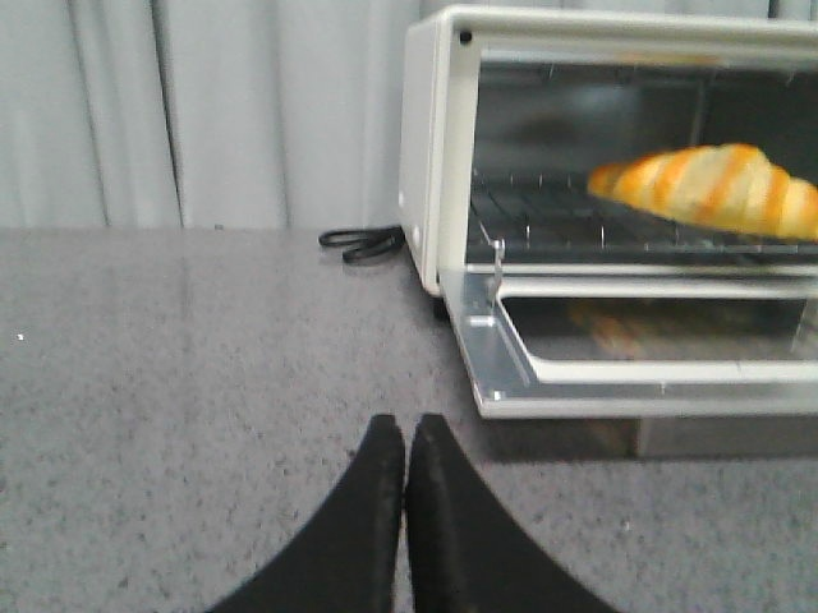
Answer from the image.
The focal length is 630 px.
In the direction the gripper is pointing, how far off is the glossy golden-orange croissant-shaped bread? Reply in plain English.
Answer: The glossy golden-orange croissant-shaped bread is 28.7 cm ahead.
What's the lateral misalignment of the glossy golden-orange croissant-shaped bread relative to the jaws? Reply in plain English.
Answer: Maybe 19.9 cm right.
